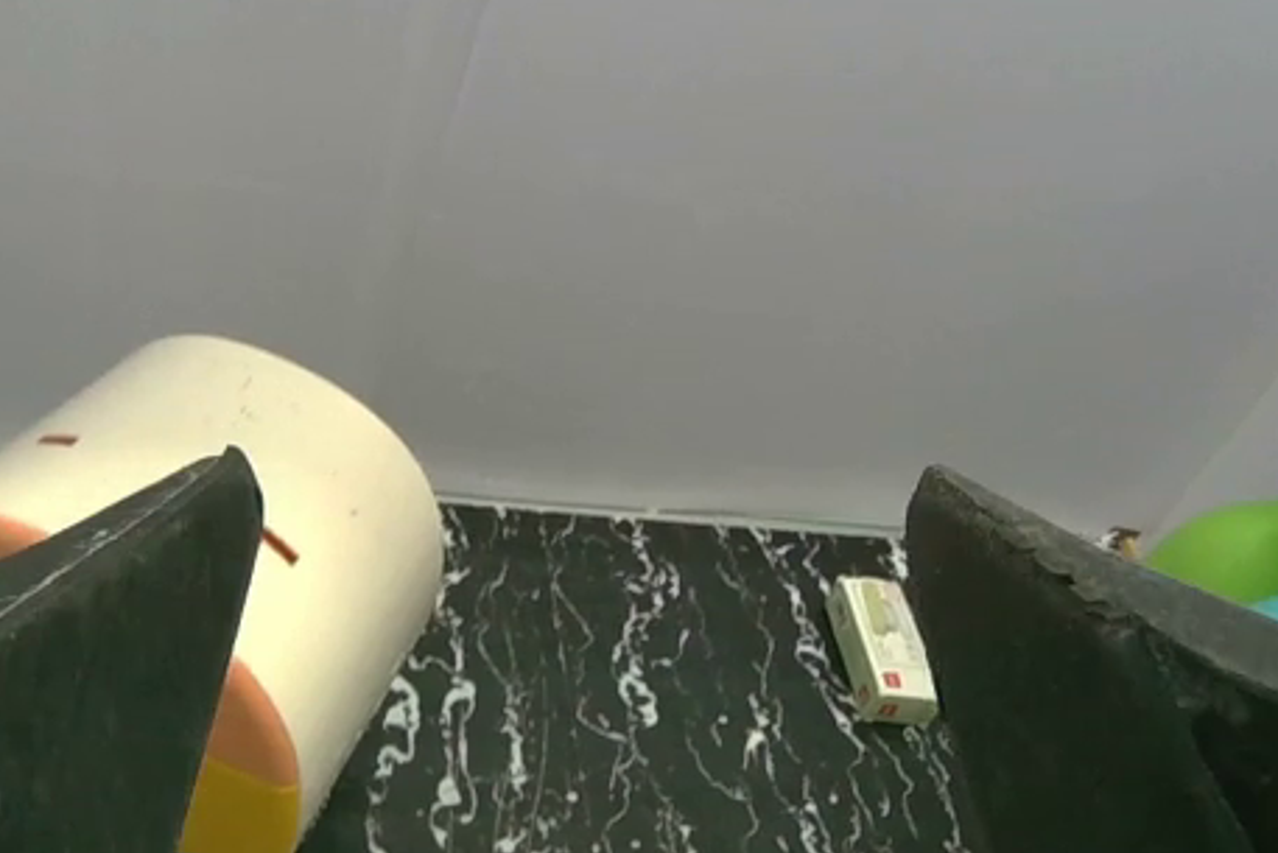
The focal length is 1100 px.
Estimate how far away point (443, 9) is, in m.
0.68
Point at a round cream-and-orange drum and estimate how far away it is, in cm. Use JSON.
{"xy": [345, 583], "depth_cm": 50.7}
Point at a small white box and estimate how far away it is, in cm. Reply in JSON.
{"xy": [868, 611], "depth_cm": 85.6}
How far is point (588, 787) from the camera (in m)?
0.70
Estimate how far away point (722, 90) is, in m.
0.74
